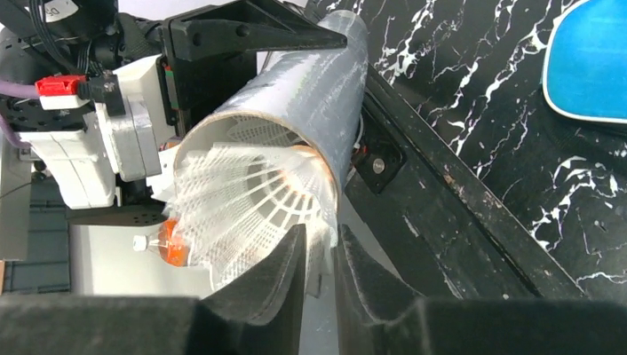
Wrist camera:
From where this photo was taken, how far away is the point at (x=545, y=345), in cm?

3.0

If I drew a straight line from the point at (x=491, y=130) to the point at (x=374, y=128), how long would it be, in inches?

6.5

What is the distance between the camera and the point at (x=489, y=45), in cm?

38.6

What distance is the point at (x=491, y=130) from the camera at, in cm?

38.0

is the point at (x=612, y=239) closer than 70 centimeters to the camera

yes

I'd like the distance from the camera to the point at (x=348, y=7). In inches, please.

22.6

